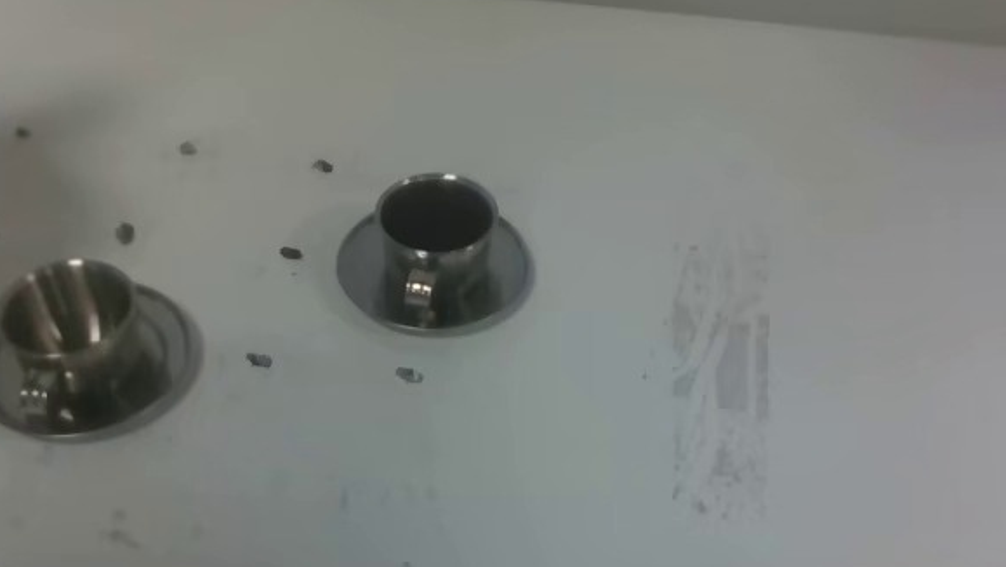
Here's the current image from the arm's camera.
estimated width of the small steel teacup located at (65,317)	51 millimeters
